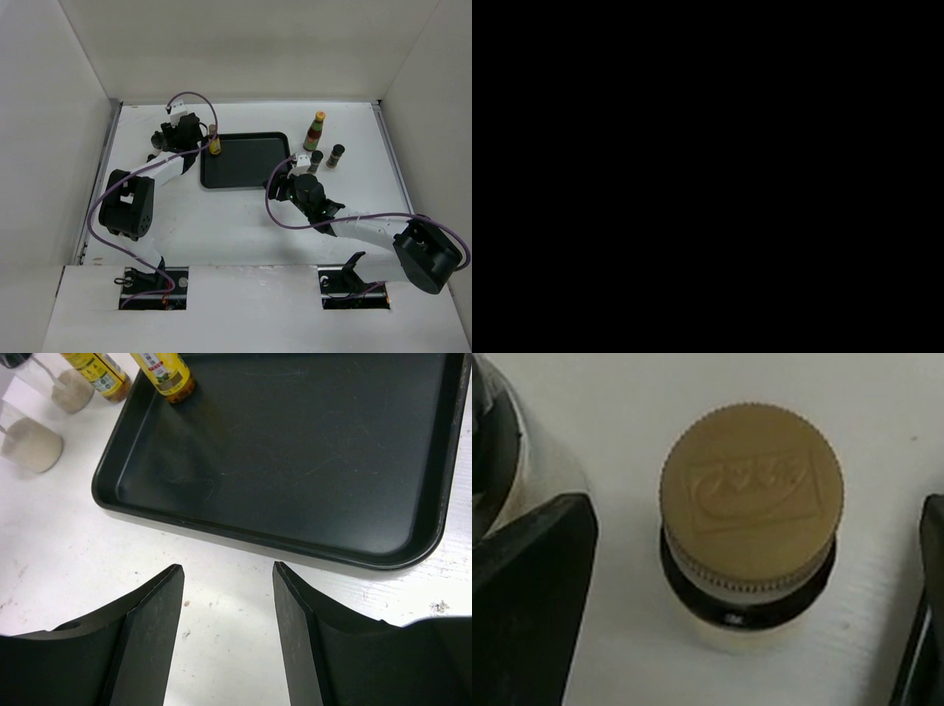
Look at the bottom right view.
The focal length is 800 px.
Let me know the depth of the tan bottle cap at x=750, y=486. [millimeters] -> 120
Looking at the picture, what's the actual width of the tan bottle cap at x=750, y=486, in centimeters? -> 2.7
